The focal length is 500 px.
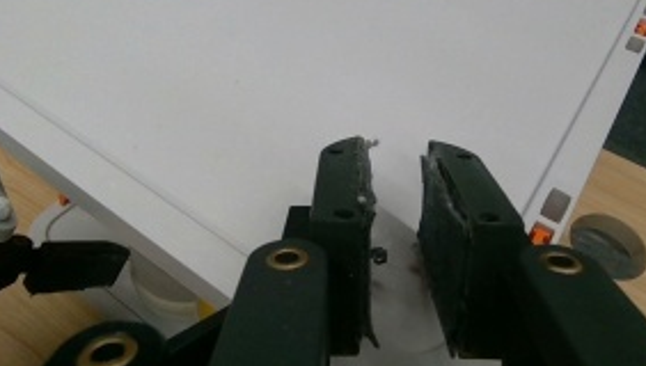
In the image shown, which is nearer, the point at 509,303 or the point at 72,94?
the point at 509,303

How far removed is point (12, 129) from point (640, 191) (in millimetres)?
367

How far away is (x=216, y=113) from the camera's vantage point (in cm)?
14.0

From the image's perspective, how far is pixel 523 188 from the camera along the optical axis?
126 millimetres

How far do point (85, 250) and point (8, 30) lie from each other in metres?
0.11

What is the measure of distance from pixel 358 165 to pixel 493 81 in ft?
0.28

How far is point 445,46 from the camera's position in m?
0.16

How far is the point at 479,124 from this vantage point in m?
0.14

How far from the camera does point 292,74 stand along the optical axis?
0.496 ft

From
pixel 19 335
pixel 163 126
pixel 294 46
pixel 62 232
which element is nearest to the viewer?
pixel 163 126

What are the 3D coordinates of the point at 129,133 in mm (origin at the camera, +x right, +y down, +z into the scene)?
(-50, -13, 134)

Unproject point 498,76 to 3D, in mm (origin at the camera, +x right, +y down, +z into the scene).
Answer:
(56, -34, 153)

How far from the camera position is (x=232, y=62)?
153 millimetres

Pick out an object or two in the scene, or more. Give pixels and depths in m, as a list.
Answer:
- top panel (214, 30): 0.163 m

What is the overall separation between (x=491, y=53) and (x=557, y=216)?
0.07 metres

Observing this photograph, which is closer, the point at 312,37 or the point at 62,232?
the point at 312,37

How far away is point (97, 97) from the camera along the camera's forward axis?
0.463 feet

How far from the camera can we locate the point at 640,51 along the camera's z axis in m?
0.16
